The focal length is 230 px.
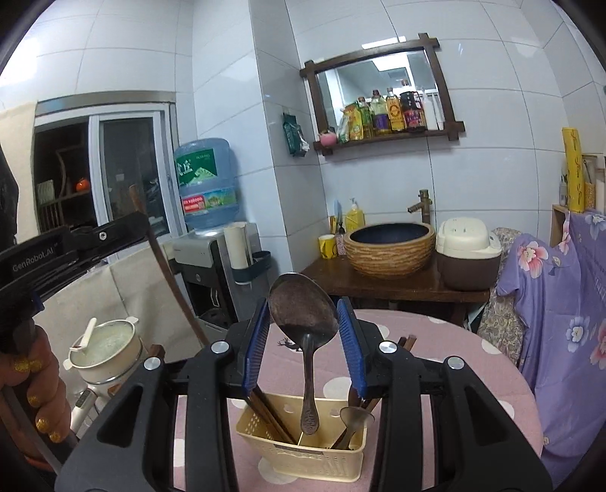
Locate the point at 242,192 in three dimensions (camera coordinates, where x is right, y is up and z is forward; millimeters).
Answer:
(-288, 243, 1042)

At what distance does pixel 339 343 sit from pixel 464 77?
125.0cm

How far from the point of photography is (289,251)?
1009 mm

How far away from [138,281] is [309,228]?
86.1 cm

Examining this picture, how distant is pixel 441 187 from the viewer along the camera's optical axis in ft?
3.107

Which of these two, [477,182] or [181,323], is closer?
[477,182]

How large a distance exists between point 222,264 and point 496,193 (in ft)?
4.178

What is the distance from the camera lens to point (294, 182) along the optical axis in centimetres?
103.4

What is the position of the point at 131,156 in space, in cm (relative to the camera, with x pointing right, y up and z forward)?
(-85.1, 43.4, 85.2)

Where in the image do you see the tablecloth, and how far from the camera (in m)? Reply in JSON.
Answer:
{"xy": [435, 340], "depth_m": 0.455}

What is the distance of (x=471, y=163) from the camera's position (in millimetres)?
830

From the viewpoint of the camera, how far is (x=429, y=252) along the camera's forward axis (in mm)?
772

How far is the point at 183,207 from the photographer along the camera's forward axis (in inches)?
35.62

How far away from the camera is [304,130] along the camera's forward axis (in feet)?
3.640

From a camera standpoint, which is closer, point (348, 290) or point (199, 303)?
point (348, 290)

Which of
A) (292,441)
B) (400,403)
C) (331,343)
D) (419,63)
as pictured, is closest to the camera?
(400,403)

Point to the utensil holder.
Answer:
(303, 450)

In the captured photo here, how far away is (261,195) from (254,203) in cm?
5.5

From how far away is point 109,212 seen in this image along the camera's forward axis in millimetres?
767
